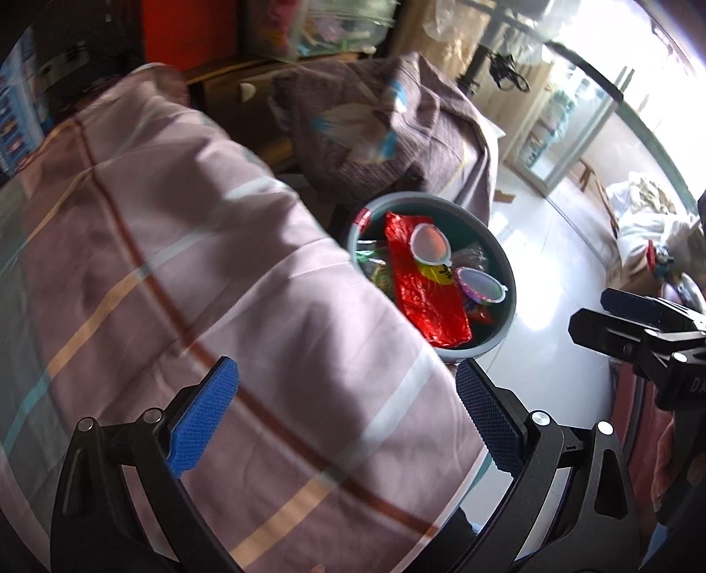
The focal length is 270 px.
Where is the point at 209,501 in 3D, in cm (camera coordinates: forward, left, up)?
(11.5, 8.6, -13.5)

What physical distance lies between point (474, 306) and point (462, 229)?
129 millimetres

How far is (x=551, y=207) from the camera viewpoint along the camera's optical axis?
4.334 ft

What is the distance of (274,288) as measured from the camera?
0.549 feet

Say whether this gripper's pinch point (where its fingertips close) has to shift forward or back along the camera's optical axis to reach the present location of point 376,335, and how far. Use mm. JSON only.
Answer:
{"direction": "forward", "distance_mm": 54}

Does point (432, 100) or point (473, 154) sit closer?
point (432, 100)

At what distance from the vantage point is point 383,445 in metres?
0.148

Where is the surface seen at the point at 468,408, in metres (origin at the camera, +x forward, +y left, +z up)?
(0.097, -0.051, -0.050)

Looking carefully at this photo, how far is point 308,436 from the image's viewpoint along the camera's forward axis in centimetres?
14.8

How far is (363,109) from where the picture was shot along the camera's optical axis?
1.111ft

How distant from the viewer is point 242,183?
208 millimetres

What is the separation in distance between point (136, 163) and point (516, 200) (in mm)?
1597

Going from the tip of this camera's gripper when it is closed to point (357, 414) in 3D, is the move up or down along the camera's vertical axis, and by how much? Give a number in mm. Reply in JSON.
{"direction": "down", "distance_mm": 42}

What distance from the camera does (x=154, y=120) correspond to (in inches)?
8.58

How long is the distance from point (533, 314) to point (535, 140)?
1.198 meters

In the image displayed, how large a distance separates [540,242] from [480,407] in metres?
1.420

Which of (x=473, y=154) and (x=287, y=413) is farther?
(x=473, y=154)

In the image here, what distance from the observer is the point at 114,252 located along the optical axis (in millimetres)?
175

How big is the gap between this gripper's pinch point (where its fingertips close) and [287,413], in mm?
60

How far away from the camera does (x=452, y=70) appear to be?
2.419 ft

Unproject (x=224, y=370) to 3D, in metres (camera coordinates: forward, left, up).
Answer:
(0.098, 0.048, -0.033)

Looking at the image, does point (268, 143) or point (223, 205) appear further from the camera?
point (268, 143)

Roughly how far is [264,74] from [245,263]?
516mm

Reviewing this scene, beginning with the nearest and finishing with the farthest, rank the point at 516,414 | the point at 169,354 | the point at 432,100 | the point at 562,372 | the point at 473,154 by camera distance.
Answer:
the point at 516,414, the point at 169,354, the point at 432,100, the point at 473,154, the point at 562,372

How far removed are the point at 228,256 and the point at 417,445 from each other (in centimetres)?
18.9

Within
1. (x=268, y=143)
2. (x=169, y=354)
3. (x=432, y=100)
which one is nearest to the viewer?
(x=169, y=354)

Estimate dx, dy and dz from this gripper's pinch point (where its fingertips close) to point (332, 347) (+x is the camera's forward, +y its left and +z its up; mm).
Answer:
(34, 8, -2)
